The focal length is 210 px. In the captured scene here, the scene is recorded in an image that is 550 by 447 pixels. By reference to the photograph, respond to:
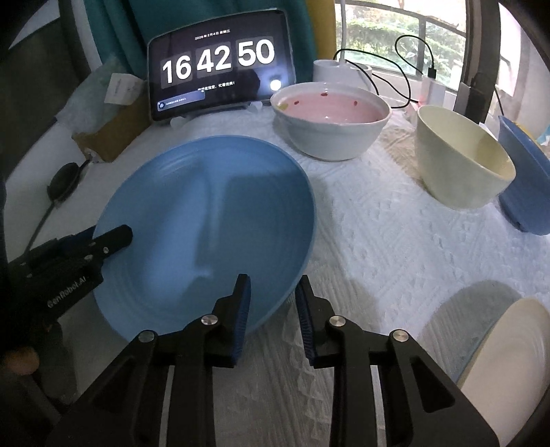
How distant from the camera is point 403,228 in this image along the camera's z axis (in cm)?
14.6

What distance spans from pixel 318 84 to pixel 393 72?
72.40 inches

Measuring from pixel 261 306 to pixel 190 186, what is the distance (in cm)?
13.3

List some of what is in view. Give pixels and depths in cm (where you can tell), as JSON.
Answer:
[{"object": "table", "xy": [378, 240], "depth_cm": 14.4}, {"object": "cream bowl", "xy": [461, 161]}, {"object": "blue plate", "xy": [213, 206], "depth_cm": 17.6}, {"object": "pink-lined bowl", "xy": [329, 116], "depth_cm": 22.4}]

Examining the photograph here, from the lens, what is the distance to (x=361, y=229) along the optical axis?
0.497ft

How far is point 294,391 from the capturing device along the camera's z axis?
93 mm

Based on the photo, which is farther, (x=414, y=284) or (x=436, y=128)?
(x=436, y=128)

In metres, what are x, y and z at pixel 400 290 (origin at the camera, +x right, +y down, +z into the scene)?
(0.087, 0.044, 0.119)

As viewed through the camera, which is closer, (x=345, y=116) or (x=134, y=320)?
(x=134, y=320)

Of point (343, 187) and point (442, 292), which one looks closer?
point (442, 292)

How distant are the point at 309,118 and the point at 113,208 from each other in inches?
9.27

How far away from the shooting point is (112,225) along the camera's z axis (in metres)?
0.160

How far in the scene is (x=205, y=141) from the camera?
0.650 feet

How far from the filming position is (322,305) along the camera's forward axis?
0.087 meters

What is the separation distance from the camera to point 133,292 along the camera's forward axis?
13.3 cm

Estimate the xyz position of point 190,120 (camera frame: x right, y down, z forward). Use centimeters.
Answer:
(-13.4, -17.0, 29.8)

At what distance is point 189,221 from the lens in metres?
0.171

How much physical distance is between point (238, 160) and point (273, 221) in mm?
76
